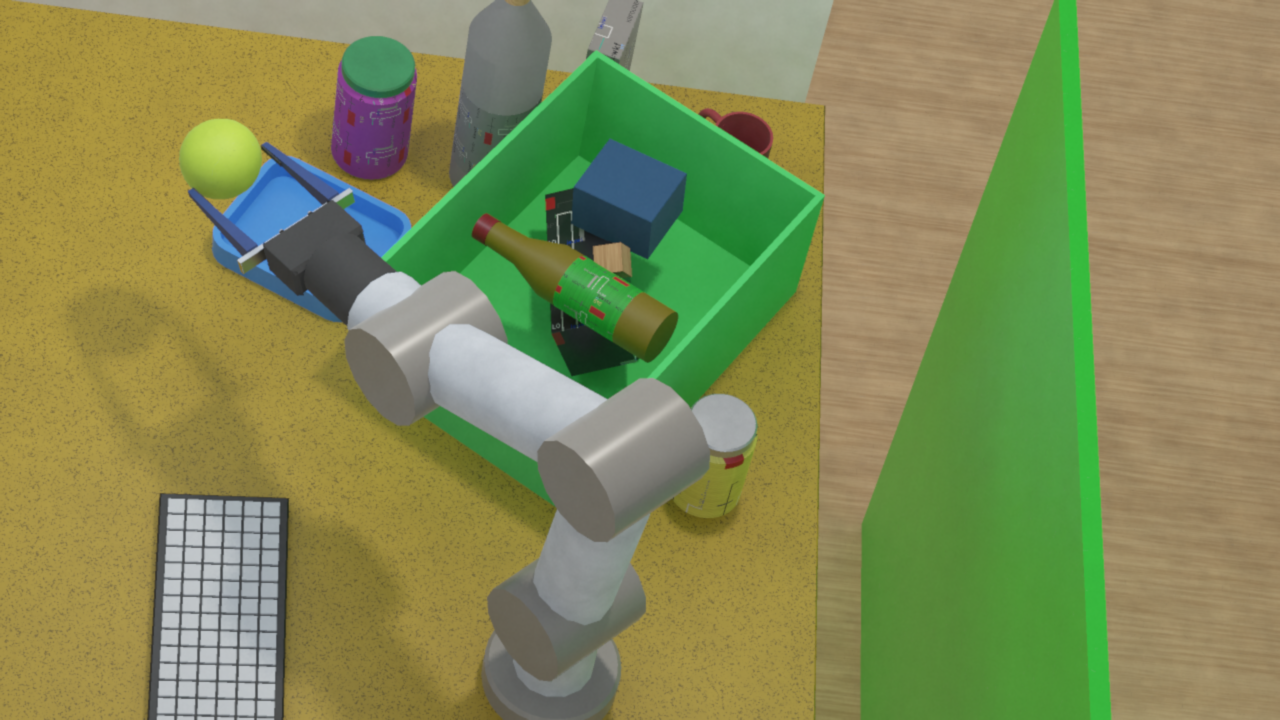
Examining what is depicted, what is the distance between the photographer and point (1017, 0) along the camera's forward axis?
4866mm

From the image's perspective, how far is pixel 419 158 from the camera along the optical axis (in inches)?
133.13

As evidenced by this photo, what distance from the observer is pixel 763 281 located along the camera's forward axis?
3.193 m

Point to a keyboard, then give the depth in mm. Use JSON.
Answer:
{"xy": [219, 608], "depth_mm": 2998}

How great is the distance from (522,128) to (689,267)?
0.265 metres

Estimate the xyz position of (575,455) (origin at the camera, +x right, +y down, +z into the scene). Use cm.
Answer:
(-5.5, 8.2, 260.8)

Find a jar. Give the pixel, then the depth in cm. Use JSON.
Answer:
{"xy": [727, 455], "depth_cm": 306.1}

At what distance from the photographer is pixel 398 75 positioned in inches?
127.82

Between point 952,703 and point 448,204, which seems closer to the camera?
point 448,204

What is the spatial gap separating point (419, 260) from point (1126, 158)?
1.838 metres

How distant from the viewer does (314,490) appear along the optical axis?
122.42 inches

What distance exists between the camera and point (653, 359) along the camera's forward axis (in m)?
3.117

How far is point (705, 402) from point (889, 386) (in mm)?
1331

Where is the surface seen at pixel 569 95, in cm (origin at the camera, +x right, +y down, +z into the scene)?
(-7.6, -28.4, 327.0)

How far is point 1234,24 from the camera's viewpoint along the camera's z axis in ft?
16.081

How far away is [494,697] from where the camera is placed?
2971 mm

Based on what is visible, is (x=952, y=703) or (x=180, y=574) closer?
(x=180, y=574)

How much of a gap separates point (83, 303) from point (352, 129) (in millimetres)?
344

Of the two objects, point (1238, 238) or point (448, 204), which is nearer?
point (448, 204)
